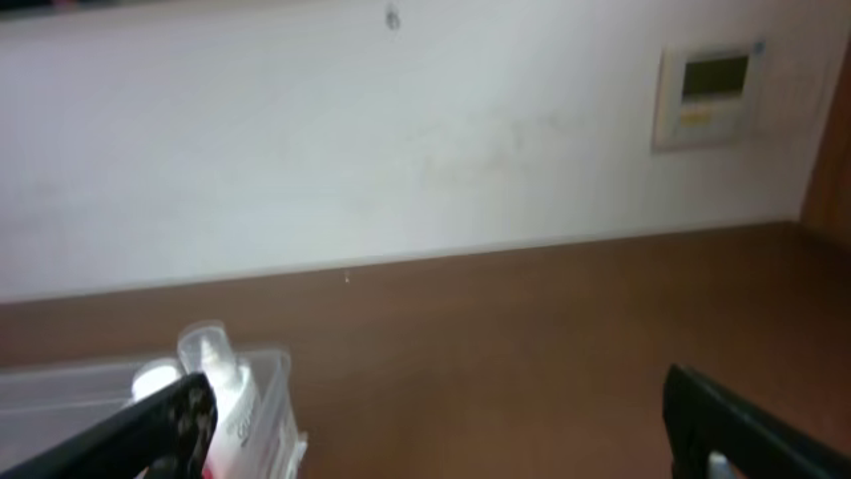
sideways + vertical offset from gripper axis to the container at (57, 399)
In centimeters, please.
left: 30.3; down: 19.8
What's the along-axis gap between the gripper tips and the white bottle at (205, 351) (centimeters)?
15.1
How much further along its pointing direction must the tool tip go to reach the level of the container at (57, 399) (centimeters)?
19.2
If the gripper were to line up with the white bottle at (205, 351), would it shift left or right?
left
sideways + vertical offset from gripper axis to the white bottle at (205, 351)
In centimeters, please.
left: 14.2; down: 11.2
